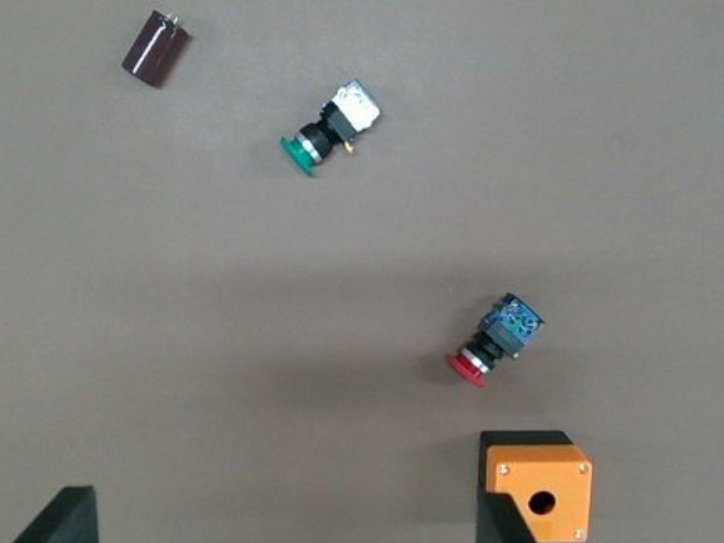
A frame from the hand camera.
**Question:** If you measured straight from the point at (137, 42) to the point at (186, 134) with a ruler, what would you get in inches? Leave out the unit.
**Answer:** 3.1

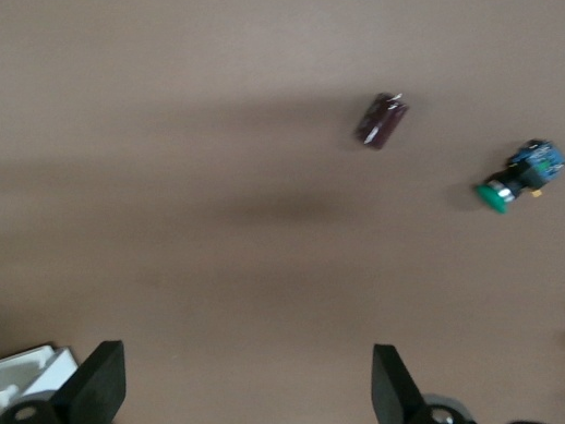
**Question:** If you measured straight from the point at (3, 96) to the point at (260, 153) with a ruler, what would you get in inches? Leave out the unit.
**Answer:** 11.2

